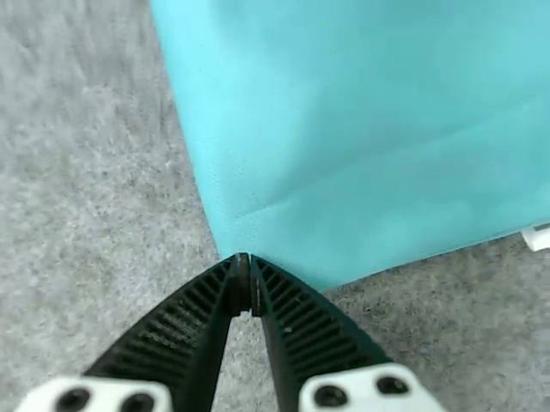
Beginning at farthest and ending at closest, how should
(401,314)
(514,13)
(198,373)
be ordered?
(401,314), (514,13), (198,373)

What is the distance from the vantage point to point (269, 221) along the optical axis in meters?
0.141

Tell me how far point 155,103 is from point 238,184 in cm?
4.7

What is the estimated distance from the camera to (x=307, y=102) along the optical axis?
0.136 m

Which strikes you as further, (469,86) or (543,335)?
(543,335)

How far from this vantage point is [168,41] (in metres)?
0.141

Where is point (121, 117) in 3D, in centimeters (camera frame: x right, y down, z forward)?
(-5.5, -3.2, 15.1)

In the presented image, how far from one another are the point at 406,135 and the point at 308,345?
0.277ft

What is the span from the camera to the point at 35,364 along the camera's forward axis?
0.522 feet

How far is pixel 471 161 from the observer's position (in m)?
0.139

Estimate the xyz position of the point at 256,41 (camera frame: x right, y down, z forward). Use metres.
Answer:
(-0.003, -0.054, 0.134)

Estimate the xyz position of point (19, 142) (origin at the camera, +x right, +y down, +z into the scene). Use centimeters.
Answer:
(-9.4, -2.2, 15.1)

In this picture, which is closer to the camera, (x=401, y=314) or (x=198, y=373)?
(x=198, y=373)

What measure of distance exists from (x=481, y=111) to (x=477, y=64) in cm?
1.6

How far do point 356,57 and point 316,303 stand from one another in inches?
3.34

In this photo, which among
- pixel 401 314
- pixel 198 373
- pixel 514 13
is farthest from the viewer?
pixel 401 314

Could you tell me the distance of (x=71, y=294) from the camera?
0.514 ft

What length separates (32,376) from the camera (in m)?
0.160

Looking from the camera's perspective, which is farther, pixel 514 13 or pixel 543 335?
pixel 543 335

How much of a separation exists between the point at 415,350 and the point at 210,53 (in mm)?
143

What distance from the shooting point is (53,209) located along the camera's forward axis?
15.3cm

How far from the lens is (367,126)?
137 millimetres
